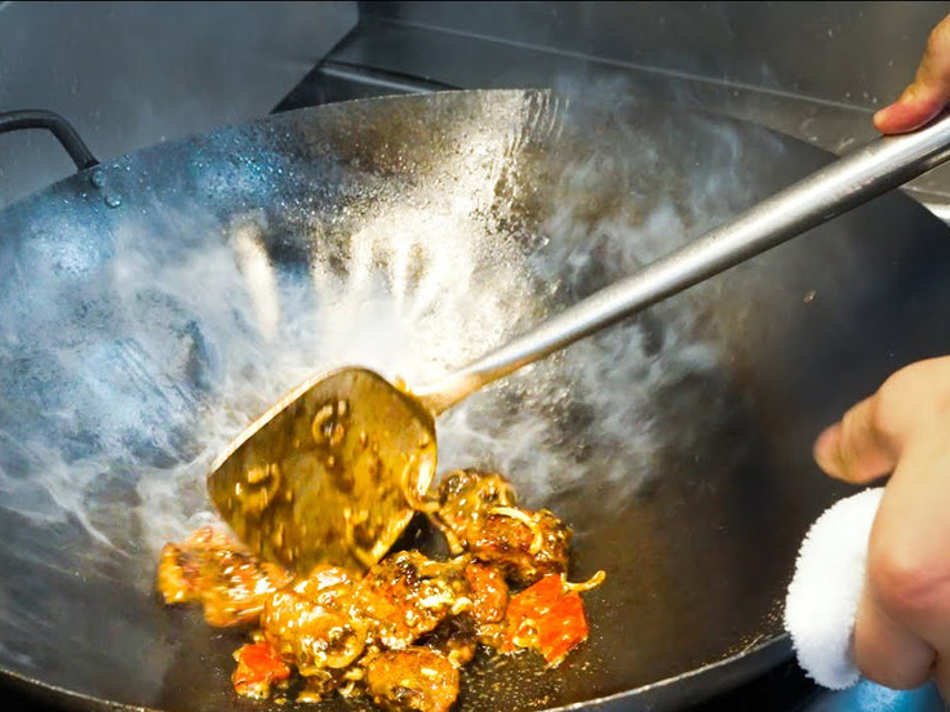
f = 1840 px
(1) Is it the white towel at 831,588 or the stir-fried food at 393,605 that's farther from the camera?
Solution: the stir-fried food
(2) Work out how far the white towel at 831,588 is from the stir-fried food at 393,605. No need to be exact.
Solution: 17 cm
